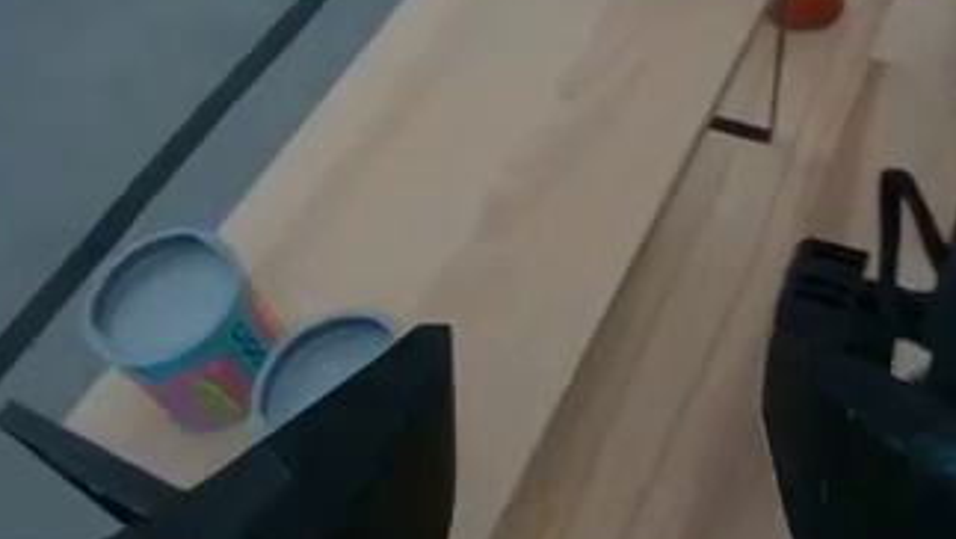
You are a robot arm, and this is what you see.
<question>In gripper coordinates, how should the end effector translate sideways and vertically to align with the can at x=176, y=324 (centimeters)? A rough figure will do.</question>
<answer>Left: 16 cm, then down: 11 cm.</answer>
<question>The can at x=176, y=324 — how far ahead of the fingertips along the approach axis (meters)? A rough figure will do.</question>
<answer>0.25 m.</answer>
